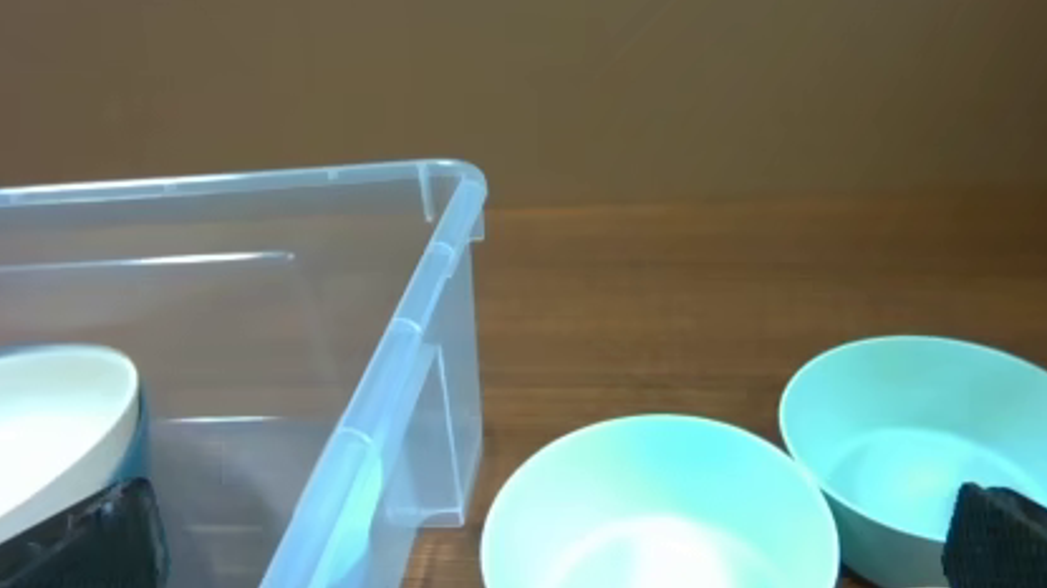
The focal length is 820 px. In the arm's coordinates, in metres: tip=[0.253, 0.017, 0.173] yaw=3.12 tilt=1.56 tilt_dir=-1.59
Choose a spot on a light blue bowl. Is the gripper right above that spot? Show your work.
Light blue bowl: at (662, 536)
Spot straight below the gripper: below the image
Gap right in the image ~ 0.017 m
Gap up in the image ~ 0.171 m
Image right, in the arm's axes = (cos(yaw), sin(yaw)) = (cos(3.12), sin(3.12)) = (-1.000, 0.022)
Image up, in the arm's axes = (-sin(yaw), cos(yaw)) = (-0.022, -1.000)
Move = gap right * image right + gap up * image up = 0.017 * (-1.000, 0.022) + 0.171 * (-0.022, -1.000) = (-0.021, -0.171) m
Goal = tip + move = (0.253, 0.017) + (-0.021, -0.171) = (0.232, -0.154) m
Distance to move = sqrt((-0.021)**2 + (-0.171)**2) = 0.172 m
Lined up (within 0.02 m)? 0.172 >= 0.02, so no
